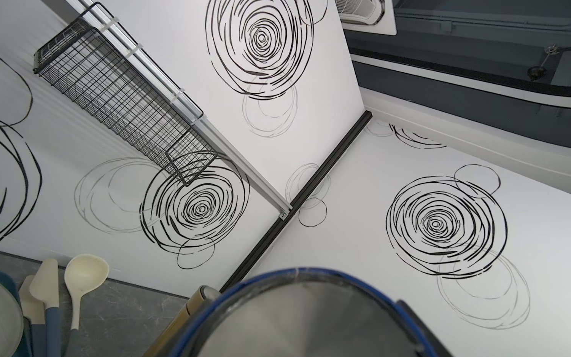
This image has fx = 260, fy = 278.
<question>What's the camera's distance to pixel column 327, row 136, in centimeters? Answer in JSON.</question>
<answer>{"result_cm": 99.6}</answer>
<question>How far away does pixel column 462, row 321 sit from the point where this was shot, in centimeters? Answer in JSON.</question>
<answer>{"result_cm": 63.8}</answer>
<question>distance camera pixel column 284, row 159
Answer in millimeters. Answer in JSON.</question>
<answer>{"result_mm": 908}</answer>
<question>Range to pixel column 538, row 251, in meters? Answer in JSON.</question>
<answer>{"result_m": 0.623}</answer>
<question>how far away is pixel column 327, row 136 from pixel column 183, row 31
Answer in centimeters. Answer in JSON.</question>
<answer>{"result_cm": 60.4}</answer>
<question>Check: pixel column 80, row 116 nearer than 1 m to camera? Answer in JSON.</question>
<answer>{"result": true}</answer>
